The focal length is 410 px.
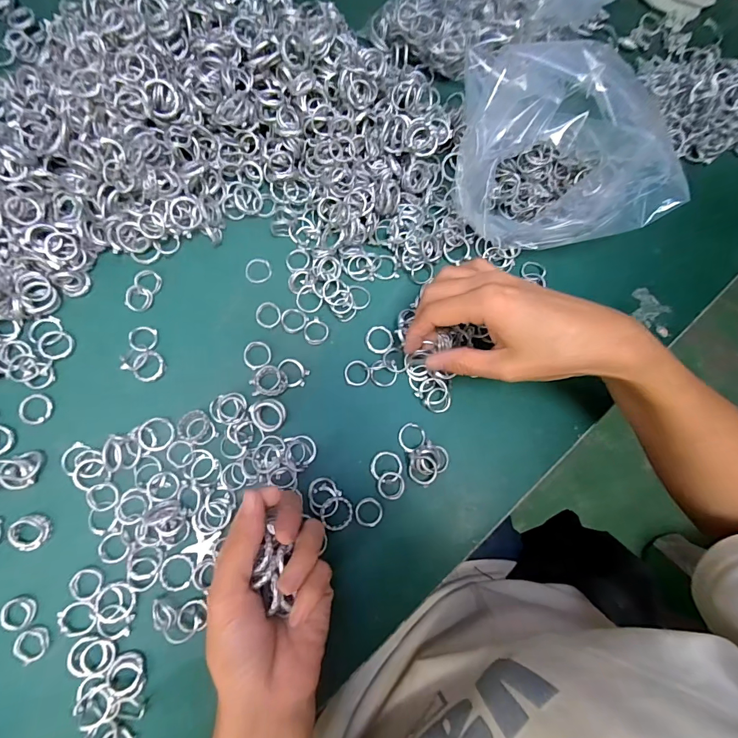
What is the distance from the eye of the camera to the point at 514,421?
329 mm

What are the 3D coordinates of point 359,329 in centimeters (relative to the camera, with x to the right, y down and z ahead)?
(-0.7, -3.2, 33.3)

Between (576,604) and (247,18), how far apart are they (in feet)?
1.873

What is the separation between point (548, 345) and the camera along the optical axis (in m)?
0.235

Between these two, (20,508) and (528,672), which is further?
(20,508)

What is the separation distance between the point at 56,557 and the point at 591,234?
461mm

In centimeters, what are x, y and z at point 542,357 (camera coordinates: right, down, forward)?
(10.0, -0.7, 23.8)

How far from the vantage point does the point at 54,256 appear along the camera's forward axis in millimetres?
307

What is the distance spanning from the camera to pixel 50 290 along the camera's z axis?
31.7cm

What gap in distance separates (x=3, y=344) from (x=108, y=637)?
0.223 m

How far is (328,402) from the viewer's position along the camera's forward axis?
1.055ft

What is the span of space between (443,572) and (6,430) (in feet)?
1.095

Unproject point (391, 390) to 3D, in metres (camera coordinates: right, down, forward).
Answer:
(0.018, 0.017, 0.325)

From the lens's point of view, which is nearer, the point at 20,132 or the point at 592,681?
the point at 592,681

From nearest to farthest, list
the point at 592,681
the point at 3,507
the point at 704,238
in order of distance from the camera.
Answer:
the point at 592,681, the point at 3,507, the point at 704,238

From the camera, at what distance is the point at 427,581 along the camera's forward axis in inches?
11.87

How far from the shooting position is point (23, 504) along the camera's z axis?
0.965 feet

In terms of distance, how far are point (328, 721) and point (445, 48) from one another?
0.587 meters

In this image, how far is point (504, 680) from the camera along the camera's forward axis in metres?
0.216

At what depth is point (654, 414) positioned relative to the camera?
25.9 cm

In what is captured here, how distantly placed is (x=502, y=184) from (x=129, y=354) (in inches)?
13.05

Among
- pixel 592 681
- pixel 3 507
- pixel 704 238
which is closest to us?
pixel 592 681

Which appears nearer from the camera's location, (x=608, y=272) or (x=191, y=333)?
(x=191, y=333)
